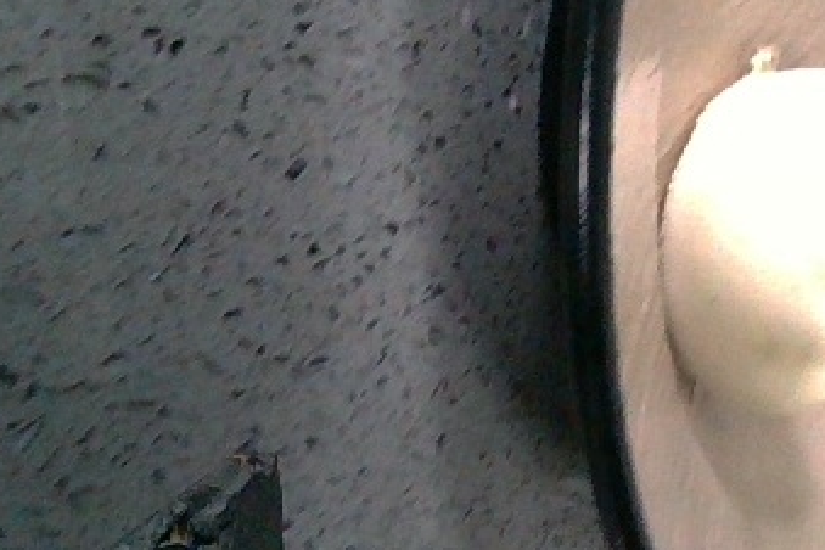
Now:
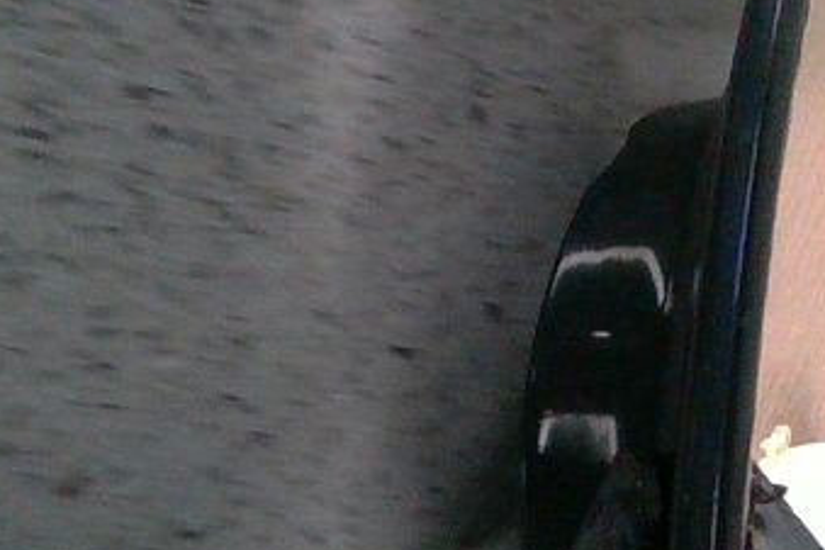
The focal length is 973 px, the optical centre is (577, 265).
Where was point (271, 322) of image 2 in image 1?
[430, 32]
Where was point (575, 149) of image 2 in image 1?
out of view
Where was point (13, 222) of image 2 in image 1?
out of view
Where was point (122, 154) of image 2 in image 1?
out of view
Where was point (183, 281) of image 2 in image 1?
out of view
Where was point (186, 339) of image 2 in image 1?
[363, 42]
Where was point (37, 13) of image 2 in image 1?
out of view
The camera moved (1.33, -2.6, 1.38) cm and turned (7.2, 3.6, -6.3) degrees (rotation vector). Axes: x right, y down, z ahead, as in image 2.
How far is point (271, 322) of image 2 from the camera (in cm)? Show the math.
Same point in image 1: (430, 32)
Lens distortion: small
Corrected for the turn = (430, 32) rotated by (-7.2, -3.6, 6.3) degrees = (391, 138)
Disparity in y = 138 - 322 = -184 px
Pixels from centre = 138 - 265 = -127 px
Depth = (focal length * move down - pixels from centre * move ahead) / disparity = (973 * (-2.6) - (-127) * 1.38) / (-184) = (-2529.8 - (-175.26)) / (-184) = -2354.54 / (-184) = 12.8 cm
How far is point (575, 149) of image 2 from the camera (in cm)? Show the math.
Same point in image 1: out of view, so can't triangulate
Estimated depth: about 18.3 cm
